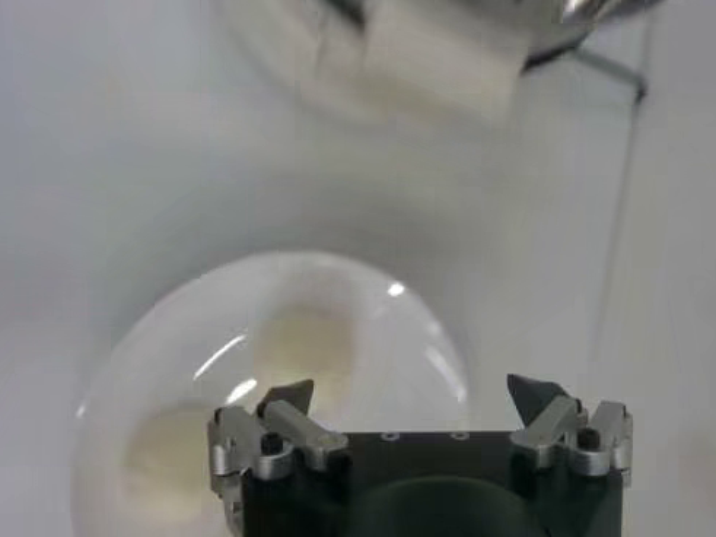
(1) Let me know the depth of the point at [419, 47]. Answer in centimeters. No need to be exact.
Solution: approx. 21 cm
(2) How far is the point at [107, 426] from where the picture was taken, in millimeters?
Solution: approx. 342 mm
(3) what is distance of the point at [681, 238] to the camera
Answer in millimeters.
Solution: approx. 538 mm
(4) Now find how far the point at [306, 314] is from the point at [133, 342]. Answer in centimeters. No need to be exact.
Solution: approx. 13 cm
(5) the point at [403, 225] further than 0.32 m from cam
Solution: yes
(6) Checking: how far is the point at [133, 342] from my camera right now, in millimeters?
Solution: approx. 339 mm
